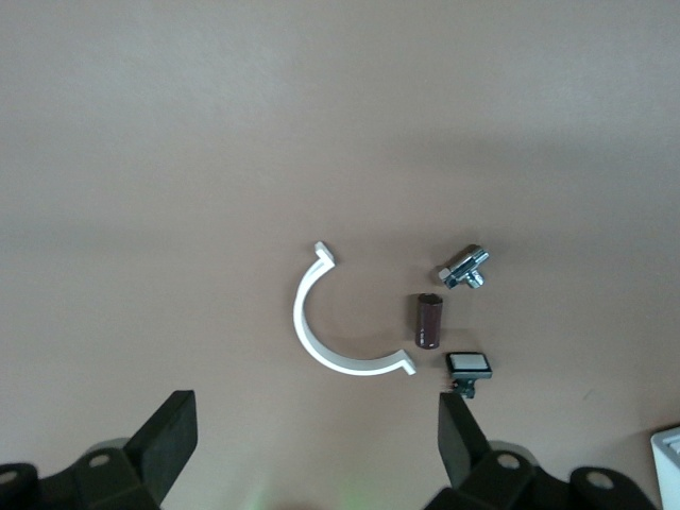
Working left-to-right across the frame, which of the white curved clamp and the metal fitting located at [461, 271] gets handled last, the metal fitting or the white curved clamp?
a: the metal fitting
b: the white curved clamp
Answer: a: the metal fitting
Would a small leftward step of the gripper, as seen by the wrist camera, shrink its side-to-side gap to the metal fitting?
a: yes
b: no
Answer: b: no
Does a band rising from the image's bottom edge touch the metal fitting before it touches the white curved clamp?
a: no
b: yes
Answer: a: no
